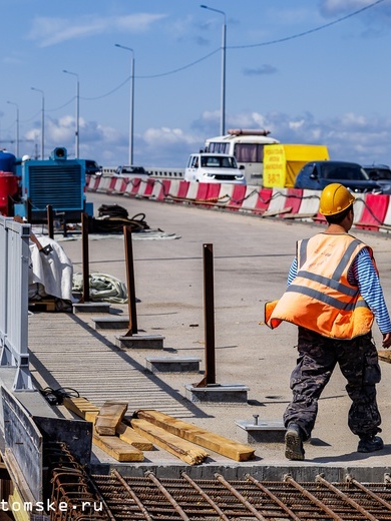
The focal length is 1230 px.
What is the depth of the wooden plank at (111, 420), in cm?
864.1
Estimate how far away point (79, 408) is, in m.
9.258
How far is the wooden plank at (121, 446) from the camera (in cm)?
806.2
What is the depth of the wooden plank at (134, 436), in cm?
838.3
